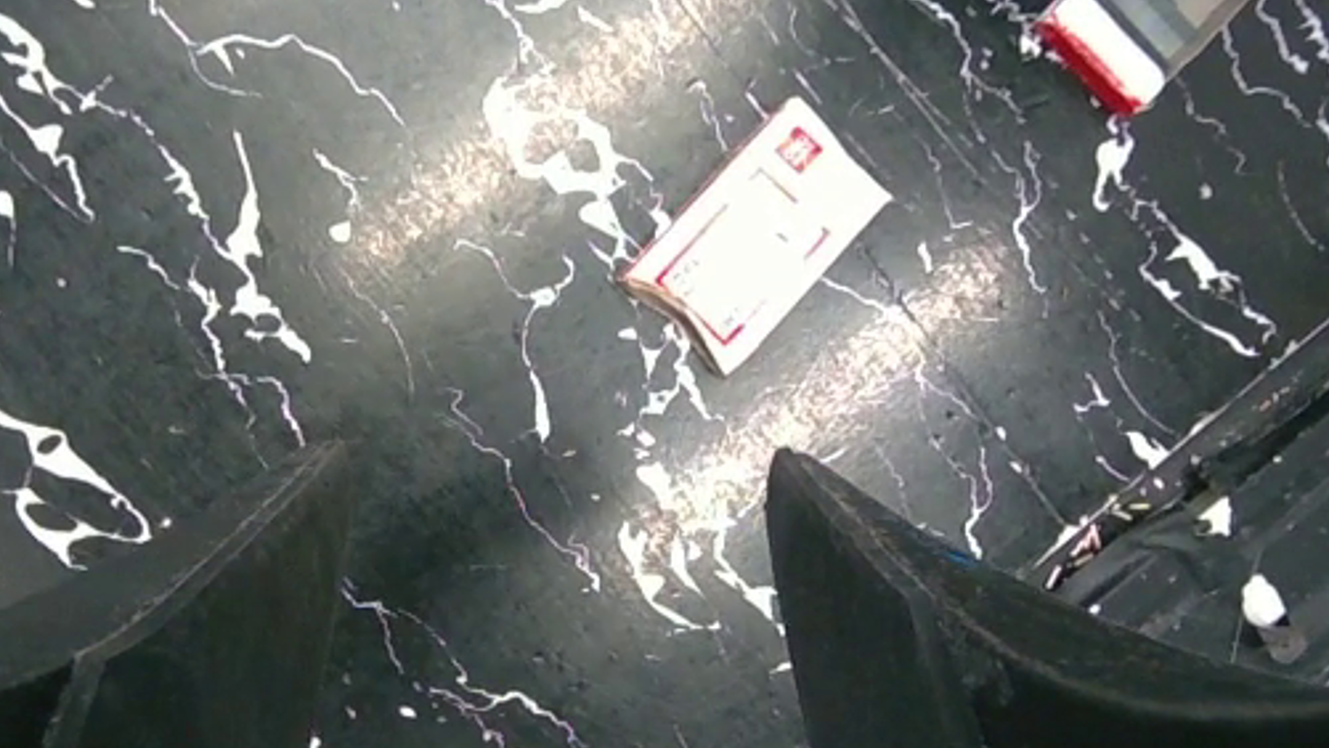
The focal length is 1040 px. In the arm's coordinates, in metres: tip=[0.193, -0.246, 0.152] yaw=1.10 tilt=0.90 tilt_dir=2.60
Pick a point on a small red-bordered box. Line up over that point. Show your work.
Small red-bordered box: pixel (786, 205)
Where the gripper would land: (516, 425)
Error right in the image ≈ 0.071 m
Error up in the image ≈ 0.061 m
Image right, in the arm's axes = (cos(yaw), sin(yaw)) = (cos(1.10), sin(1.10)) = (0.454, 0.891)
Image up, in the arm's axes = (-sin(yaw), cos(yaw)) = (-0.891, 0.454)
Move = error right * image right + error up * image up = 0.071 * (0.454, 0.891) + 0.061 * (-0.891, 0.454) = (-0.022, 0.091) m
New position = tip + move = (0.193, -0.246) + (-0.022, 0.091) = (0.171, -0.155) m
Length of the move = sqrt((-0.022)^2 + 0.091^2) = 0.094 m
Lined up before moving (within 0.02 m)? 0.094 >= 0.02, so no
